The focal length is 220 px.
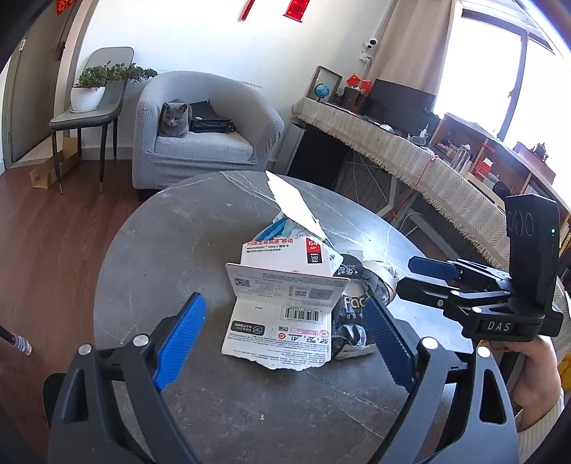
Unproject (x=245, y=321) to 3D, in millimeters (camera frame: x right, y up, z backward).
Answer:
(-27, -61, -149)

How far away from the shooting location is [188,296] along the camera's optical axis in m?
0.152

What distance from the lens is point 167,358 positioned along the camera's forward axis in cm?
6.6

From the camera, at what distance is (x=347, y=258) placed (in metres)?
0.199

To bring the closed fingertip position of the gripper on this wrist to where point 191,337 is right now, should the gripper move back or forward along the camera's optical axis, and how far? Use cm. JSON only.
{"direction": "back", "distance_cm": 4.1}

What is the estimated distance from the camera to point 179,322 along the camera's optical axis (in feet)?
0.272

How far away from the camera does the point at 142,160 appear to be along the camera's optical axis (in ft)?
2.550

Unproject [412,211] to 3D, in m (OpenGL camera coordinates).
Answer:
(0.735, 0.142, -1.087)

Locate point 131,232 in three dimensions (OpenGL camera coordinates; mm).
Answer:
(-145, 3, -173)

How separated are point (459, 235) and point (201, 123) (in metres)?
1.437

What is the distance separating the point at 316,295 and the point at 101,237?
0.974 m

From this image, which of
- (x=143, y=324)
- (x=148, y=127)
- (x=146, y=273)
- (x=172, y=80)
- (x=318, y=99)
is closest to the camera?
(x=143, y=324)

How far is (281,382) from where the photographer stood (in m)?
0.125

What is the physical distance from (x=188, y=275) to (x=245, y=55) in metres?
1.572

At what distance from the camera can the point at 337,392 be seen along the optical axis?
128 mm

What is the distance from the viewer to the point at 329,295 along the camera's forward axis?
0.460 feet

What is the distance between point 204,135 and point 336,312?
1.026 meters

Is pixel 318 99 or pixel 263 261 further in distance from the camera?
pixel 318 99

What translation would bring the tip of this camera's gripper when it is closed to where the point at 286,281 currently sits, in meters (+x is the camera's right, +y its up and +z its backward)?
(0.002, 0.007, -0.003)

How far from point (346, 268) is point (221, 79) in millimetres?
1460

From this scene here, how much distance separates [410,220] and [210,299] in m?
1.236

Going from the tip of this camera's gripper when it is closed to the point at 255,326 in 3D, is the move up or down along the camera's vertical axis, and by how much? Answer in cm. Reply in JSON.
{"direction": "down", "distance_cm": 2.9}

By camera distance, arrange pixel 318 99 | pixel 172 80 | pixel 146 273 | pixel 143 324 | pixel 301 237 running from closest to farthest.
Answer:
pixel 143 324, pixel 146 273, pixel 301 237, pixel 172 80, pixel 318 99

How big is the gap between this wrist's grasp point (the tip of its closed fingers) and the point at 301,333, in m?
0.039

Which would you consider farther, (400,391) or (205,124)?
(205,124)

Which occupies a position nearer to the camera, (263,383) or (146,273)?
(263,383)

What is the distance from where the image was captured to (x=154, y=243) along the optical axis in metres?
0.176
